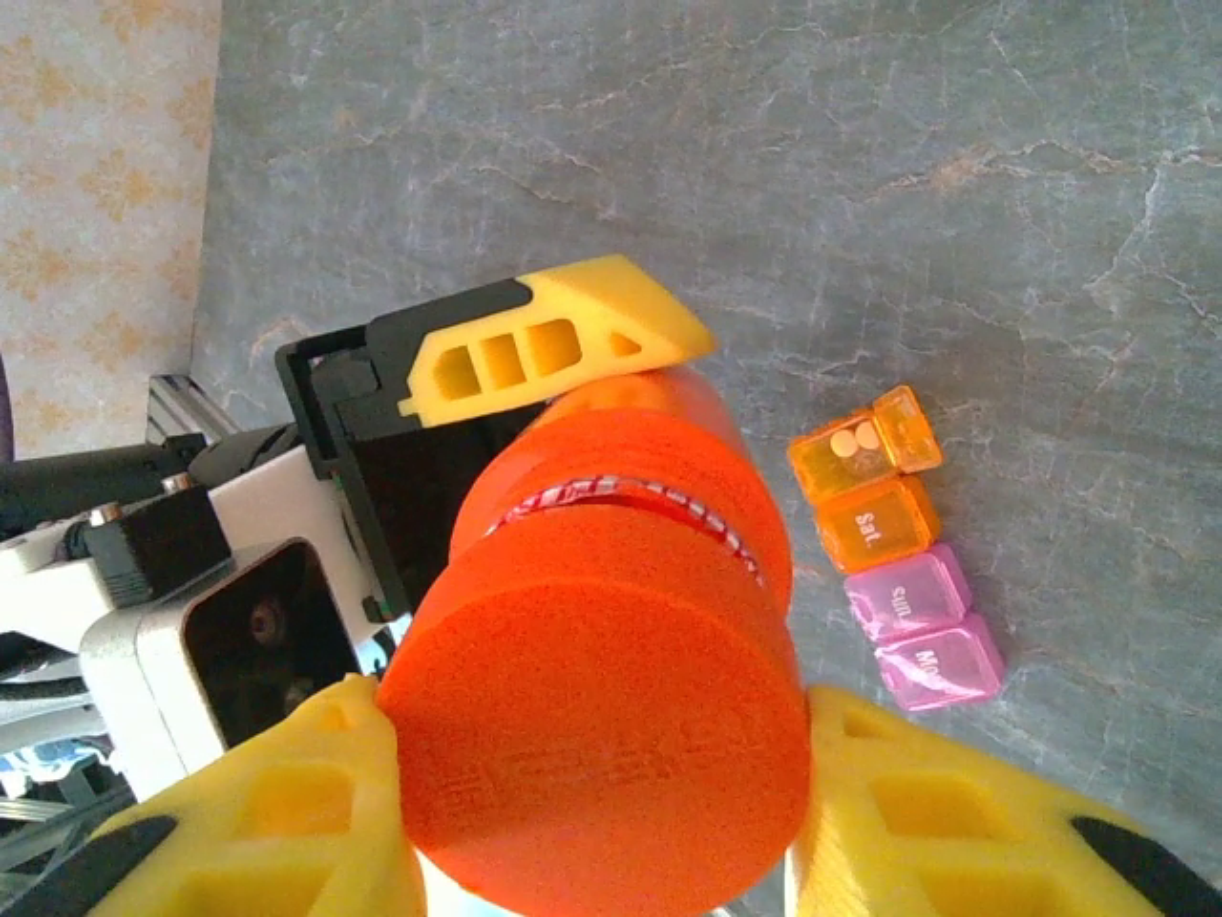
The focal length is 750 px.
Input: Give me the width of the orange box at (881, 524), please. Answer in a sentence.
Output: That'd be about 29 mm.
Input: What's the physical length of the orange box at (881, 524)? Answer in a sentence.
Output: It comes to about 43 mm.
